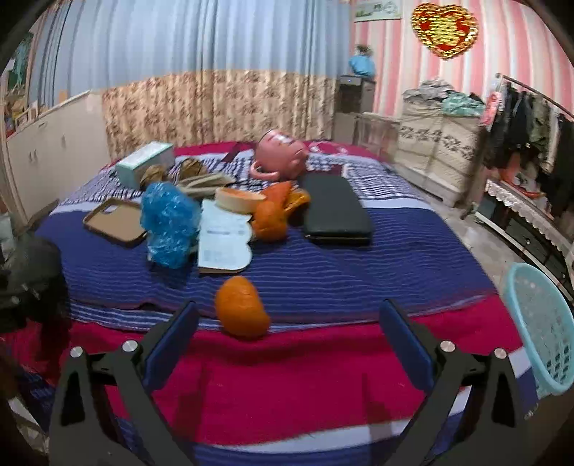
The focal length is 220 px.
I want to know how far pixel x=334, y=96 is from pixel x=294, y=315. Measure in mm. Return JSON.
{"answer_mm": 3130}
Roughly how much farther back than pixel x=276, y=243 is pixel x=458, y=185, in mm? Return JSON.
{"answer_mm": 1230}
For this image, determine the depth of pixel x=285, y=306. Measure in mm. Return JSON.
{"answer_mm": 166}
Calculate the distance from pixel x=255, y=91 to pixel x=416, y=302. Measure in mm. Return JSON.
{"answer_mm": 2652}
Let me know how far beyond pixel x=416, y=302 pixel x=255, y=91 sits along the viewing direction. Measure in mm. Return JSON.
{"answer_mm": 1968}
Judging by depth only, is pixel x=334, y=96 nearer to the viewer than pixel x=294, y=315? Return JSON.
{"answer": false}
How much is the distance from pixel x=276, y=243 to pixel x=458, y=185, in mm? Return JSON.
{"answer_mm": 1980}
